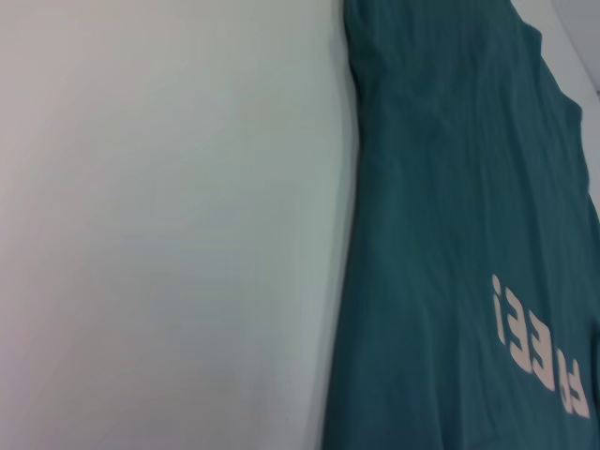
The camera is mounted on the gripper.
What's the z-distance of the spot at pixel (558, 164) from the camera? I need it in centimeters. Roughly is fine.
Approx. 65 centimeters

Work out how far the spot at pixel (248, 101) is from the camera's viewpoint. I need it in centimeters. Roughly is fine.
Approx. 23 centimeters

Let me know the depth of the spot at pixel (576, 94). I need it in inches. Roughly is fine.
Approx. 37 inches

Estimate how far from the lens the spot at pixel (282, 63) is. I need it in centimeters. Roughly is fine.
Approx. 26 centimeters

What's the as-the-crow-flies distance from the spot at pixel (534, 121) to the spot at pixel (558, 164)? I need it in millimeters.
Approx. 63 millimeters

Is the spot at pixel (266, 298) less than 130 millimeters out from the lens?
No

